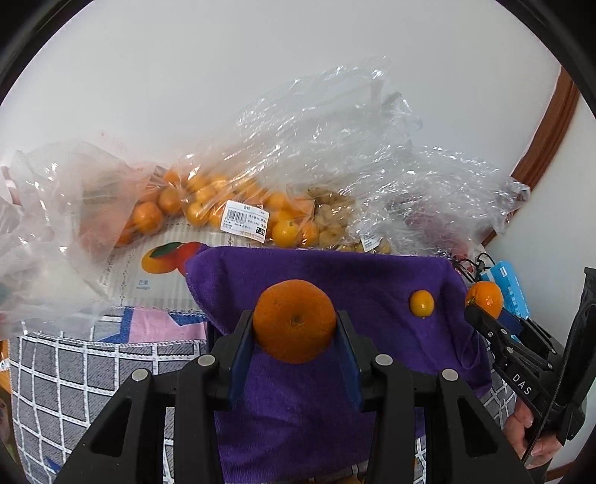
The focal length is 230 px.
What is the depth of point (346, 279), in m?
0.26
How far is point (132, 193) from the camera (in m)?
0.19
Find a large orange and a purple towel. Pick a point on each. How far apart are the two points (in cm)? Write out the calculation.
Large orange: pixel (294, 321), depth ~ 10.1 cm
Purple towel: pixel (294, 424), depth ~ 15.8 cm
Gap across the image ~ 11.3 cm
Depth gap = 15.8 - 10.1 = 5.7 cm
Distance = sqrt(gap across the image**2 + depth gap**2) = sqrt(11.3**2 + 5.7**2) = 12.7 cm
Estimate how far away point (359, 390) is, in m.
0.07
